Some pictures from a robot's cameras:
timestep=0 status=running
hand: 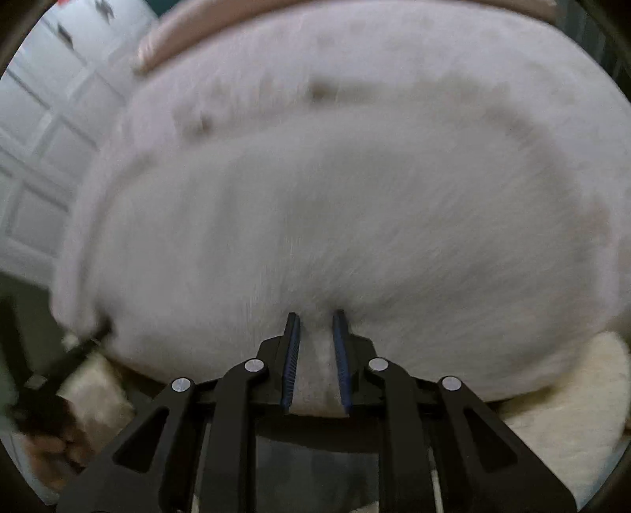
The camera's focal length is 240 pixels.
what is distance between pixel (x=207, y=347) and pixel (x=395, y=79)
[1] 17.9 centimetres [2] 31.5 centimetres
[2] 31.5 centimetres
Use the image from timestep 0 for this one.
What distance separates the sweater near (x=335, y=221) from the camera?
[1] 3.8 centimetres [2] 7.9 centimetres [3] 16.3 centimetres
[3] 16.3 centimetres
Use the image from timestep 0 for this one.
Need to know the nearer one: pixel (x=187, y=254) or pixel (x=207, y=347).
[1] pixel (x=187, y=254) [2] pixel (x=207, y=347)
[2] pixel (x=207, y=347)
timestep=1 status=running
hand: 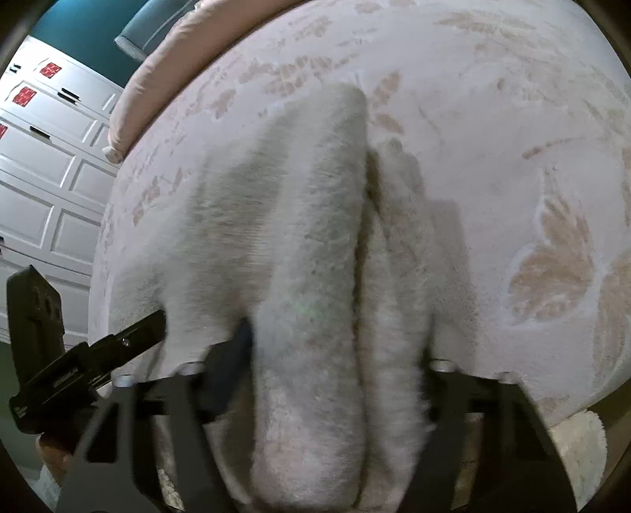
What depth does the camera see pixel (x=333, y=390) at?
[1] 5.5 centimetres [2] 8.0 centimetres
[2] 8.0 centimetres
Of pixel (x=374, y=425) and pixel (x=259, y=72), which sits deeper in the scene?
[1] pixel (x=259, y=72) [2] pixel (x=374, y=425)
[1] pixel (x=259, y=72)
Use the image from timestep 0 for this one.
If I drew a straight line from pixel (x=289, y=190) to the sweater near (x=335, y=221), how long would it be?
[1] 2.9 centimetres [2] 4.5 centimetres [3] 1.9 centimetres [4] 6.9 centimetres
[2] 4.5 centimetres
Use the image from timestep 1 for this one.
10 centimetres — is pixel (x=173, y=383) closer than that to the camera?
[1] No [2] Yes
[2] Yes
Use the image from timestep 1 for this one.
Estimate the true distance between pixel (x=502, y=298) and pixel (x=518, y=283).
1.2 centimetres
